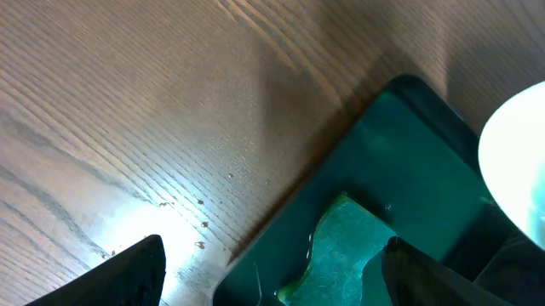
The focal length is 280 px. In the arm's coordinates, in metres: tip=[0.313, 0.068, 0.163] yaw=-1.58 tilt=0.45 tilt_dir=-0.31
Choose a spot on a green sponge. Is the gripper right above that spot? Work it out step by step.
Green sponge: pixel (351, 236)
Where the gripper would land: (247, 183)
Offset right in the picture ≈ 0.093 m
Offset up in the picture ≈ -0.046 m
Picture right, in the arm's axes = (cos(yaw), sin(yaw)) = (cos(-1.58), sin(-1.58)) = (-0.009, -1.000)
Picture up, in the arm's axes = (-sin(yaw), cos(yaw)) = (1.000, -0.009)
Move = offset right · picture right + offset up · picture up = 0.093 · (-0.009, -1.000) + (-0.046) · (1.000, -0.009) = (-0.047, -0.093) m
Goal = tip + move = (0.313, 0.068) + (-0.047, -0.093) = (0.266, -0.025) m
Distance to move = √((-0.047)² + (-0.093)²) = 0.104 m
Lined up (within 0.02 m)? 0.104 ≥ 0.02, so no
